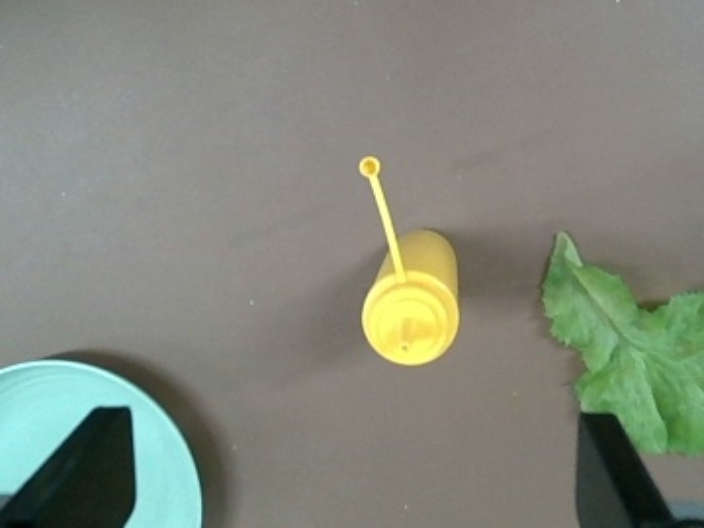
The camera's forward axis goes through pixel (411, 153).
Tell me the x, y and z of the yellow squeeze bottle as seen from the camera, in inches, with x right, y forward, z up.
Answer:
(0.0, 14.2, -2.7)
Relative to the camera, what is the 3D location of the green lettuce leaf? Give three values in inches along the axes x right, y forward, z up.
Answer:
(6.7, 19.4, -5.5)
